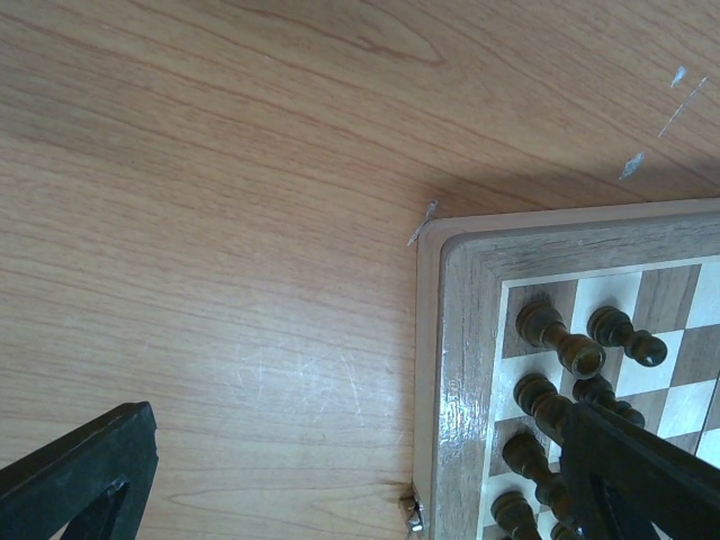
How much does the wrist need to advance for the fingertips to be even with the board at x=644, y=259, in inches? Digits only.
3.5
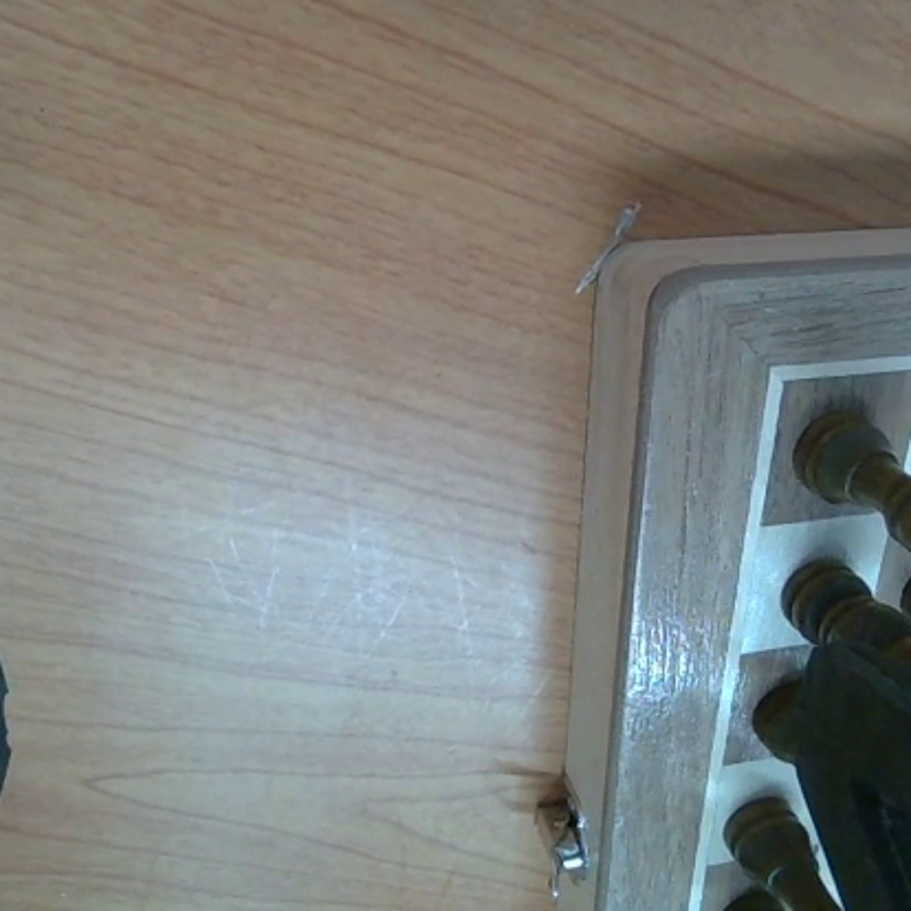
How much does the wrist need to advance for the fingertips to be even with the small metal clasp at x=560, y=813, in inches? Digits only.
3.0
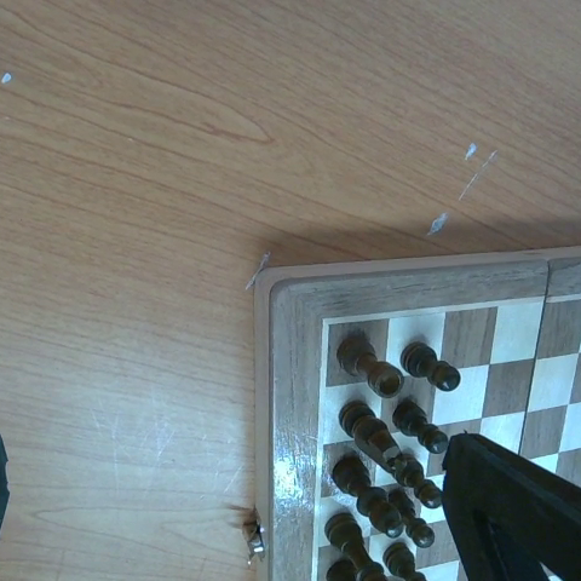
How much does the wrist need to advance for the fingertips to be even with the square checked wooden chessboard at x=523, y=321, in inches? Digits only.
5.4
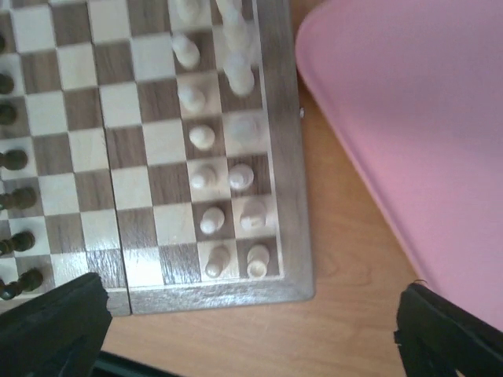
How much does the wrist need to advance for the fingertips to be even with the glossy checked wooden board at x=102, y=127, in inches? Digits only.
5.9
